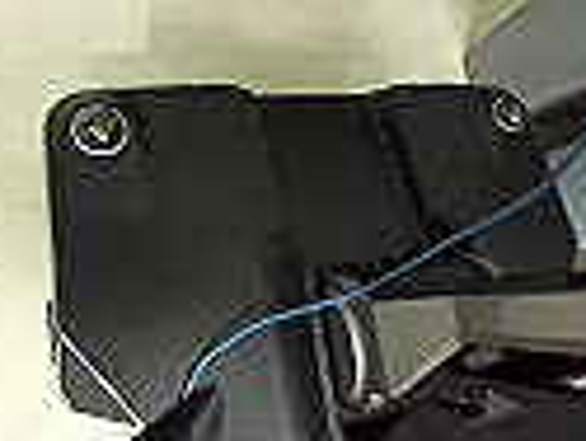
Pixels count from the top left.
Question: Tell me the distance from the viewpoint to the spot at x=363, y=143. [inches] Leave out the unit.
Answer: 22.4

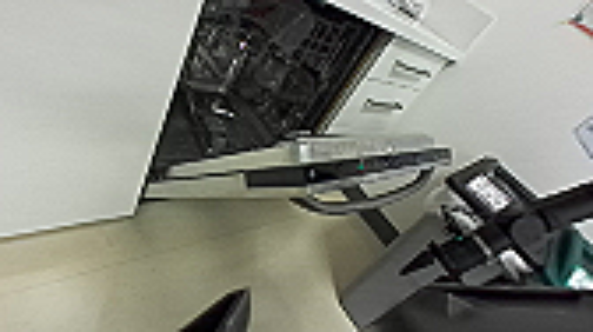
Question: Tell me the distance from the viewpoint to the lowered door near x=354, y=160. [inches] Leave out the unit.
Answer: 21.4

